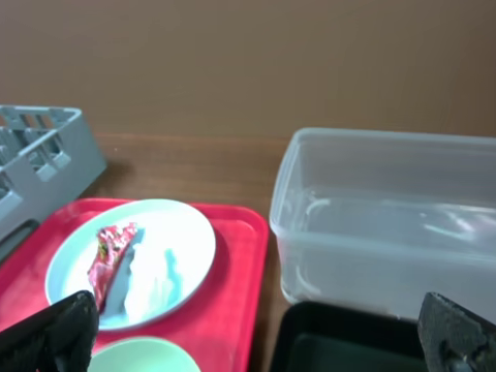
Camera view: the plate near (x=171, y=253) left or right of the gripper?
left
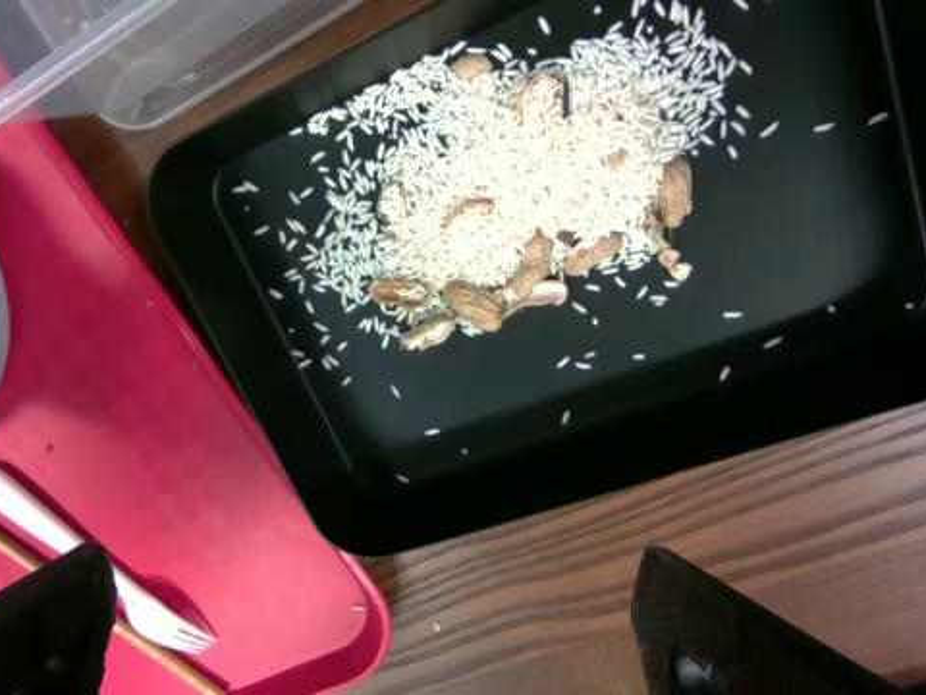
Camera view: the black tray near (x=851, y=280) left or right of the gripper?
right
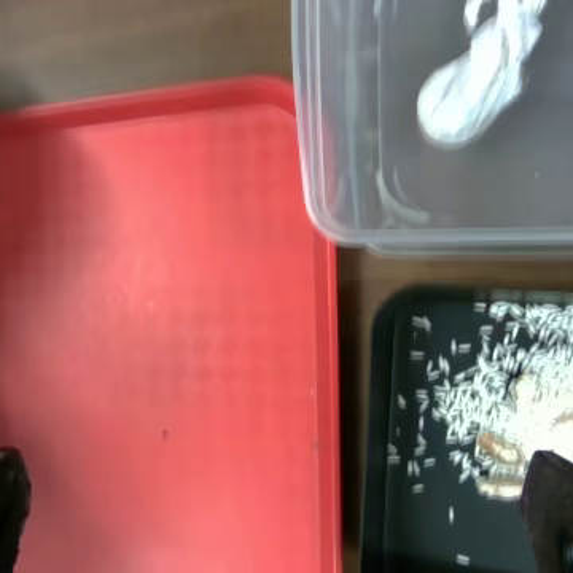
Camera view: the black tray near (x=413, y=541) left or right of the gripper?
right
